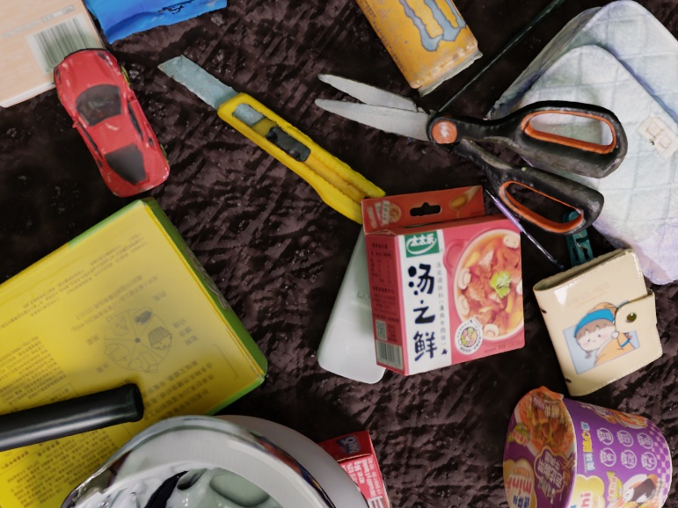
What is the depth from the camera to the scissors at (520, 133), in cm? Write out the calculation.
Edges: (317, 105), (627, 141)
Actual size parallel to the image plane ≈ 22.8 cm
Size in the image = sqrt((627 - 317)^2 + (141 - 105)^2) = 312 px
Focal length ≈ 810 px
Distance = focal length * actual size / size in the image = 810 * 22.8 / 312 = 59.2 cm
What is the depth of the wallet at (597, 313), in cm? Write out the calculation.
Edges: (582, 263), (623, 376)
Actual size parallel to the image plane ≈ 9.5 cm
Size in the image = sqrt((623 - 582)^2 + (376 - 263)^2) = 120 px
Distance = focal length * actual size / size in the image = 810 * 9.5 / 120 = 64.1 cm
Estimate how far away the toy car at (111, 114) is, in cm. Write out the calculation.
Edges: (74, 52), (148, 190)
Actual size parallel to the image plane ≈ 11.2 cm
Size in the image = sqrt((148 - 74)^2 + (190 - 52)^2) = 157 px
Distance = focal length * actual size / size in the image = 810 * 11.2 / 157 = 57.8 cm
